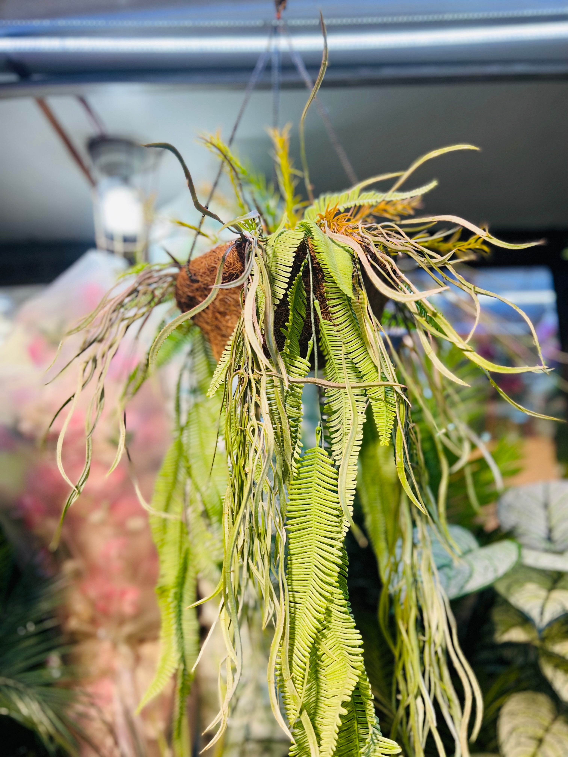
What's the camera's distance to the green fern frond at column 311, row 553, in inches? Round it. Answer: ~30 in
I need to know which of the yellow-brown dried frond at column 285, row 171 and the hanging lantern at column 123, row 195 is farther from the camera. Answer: the hanging lantern
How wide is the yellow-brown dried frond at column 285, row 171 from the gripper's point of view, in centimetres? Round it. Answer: ~3 cm
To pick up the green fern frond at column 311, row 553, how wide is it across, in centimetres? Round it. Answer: ~6 cm
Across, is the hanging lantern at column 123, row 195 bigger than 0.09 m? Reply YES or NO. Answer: YES
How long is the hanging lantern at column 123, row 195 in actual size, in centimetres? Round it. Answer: ~31 cm
